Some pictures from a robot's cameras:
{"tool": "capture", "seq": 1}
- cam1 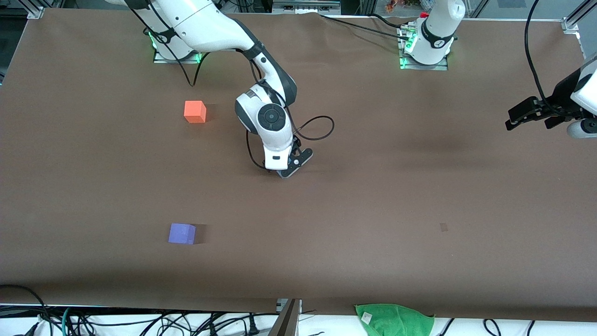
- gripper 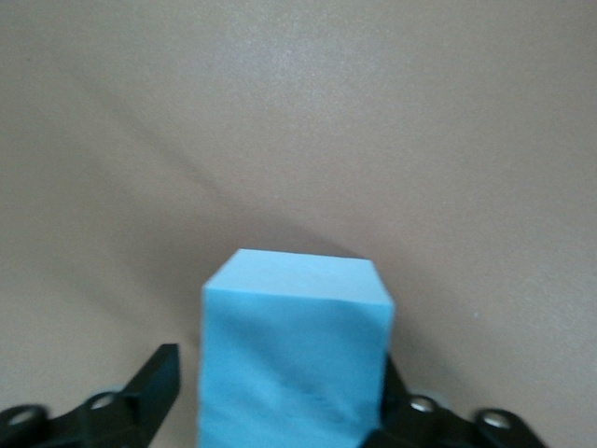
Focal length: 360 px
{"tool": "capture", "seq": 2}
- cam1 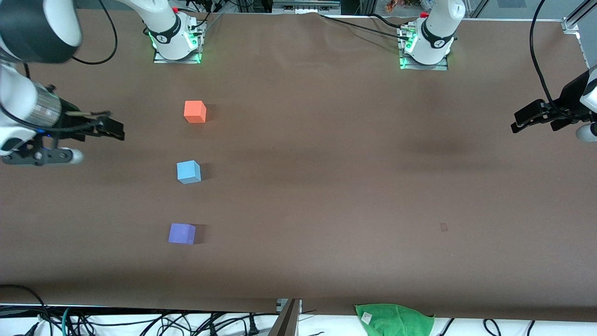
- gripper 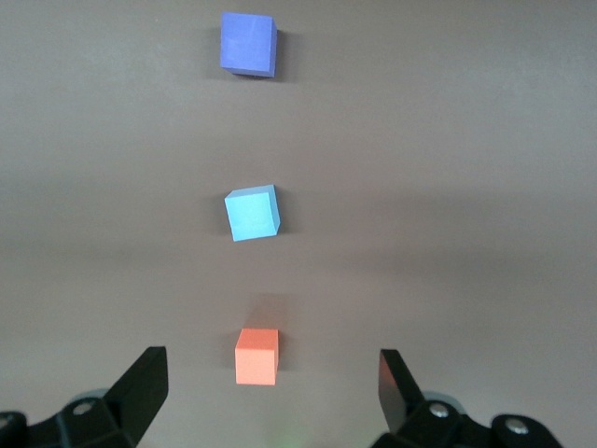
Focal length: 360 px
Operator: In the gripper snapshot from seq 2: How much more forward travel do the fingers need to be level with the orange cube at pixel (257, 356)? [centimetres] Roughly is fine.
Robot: 37 cm in the pointing direction.
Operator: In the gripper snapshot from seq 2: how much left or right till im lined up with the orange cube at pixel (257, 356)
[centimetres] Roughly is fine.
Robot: 5 cm left, roughly.
